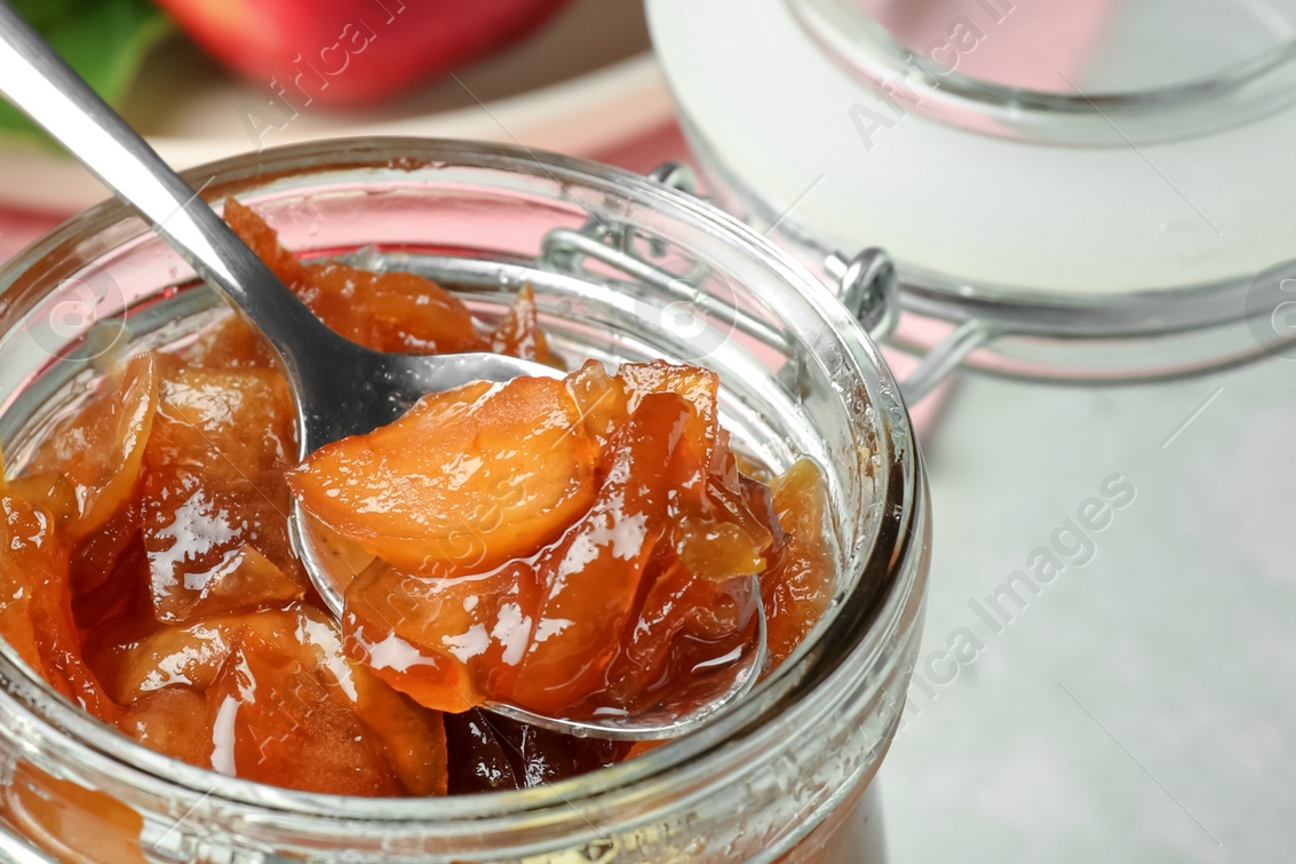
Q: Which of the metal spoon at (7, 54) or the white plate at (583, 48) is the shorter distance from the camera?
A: the metal spoon
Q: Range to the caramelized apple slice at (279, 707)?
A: 33.9 centimetres
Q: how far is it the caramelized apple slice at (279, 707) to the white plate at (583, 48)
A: 22.0 centimetres
